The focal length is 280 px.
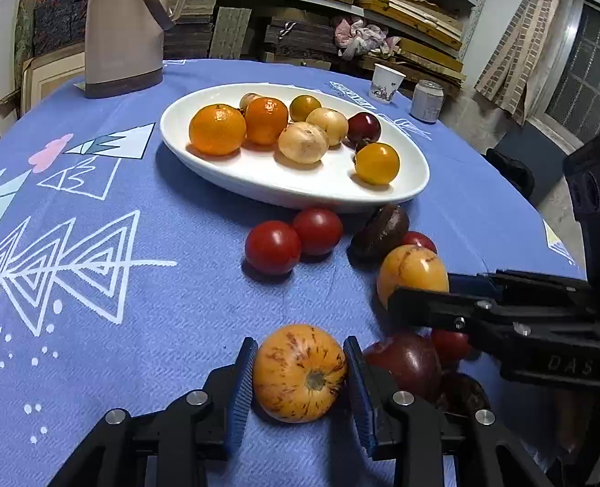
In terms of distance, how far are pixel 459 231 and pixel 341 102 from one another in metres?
0.223

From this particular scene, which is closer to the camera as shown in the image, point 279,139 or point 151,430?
point 151,430

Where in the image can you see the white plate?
(253,178)

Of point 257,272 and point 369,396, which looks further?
point 257,272

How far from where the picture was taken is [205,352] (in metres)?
0.118

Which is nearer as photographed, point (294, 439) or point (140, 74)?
point (294, 439)

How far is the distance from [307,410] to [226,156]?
7.98 inches

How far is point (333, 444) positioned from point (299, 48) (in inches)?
61.92

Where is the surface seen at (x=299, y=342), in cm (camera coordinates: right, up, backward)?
(0.0, -3.6, -9.8)

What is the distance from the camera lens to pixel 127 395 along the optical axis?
93mm

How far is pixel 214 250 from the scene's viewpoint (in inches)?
6.40

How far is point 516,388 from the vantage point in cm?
13.1

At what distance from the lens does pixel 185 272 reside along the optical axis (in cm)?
14.7

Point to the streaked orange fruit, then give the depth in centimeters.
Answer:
(298, 372), 9.2 centimeters

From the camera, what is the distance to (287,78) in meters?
0.522

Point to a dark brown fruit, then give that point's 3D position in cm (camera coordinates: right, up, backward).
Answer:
(379, 234), at (4.6, 0.6, -15.9)

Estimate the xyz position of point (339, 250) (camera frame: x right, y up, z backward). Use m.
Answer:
(0.026, -0.005, -0.186)

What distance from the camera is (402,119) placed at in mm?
489

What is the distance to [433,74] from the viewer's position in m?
1.333

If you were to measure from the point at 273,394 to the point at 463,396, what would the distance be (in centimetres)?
9.1
